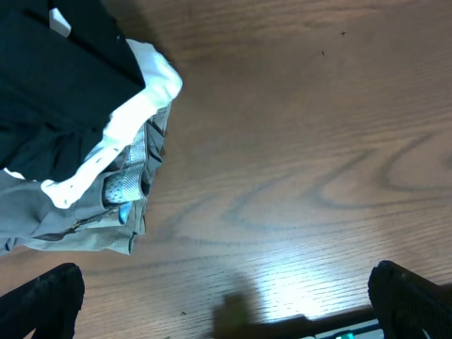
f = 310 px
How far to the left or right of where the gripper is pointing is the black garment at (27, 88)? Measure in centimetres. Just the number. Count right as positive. -16.8
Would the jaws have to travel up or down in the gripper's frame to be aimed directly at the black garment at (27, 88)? up
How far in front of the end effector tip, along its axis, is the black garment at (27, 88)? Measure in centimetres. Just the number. 18.9
